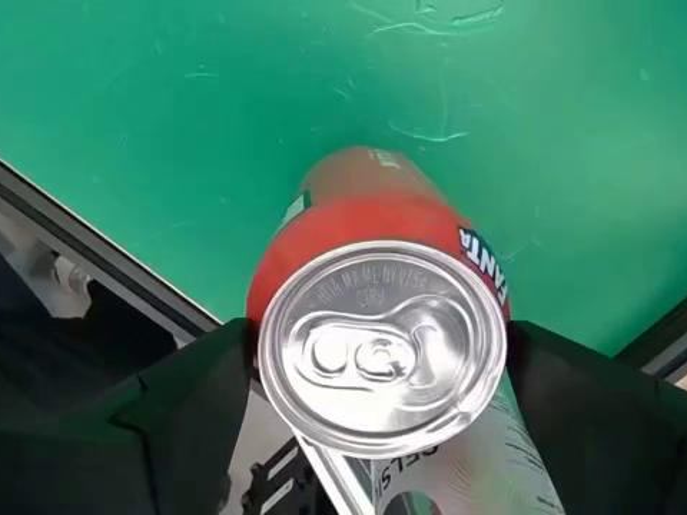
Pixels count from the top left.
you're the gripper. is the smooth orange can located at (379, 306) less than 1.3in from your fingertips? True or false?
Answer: True
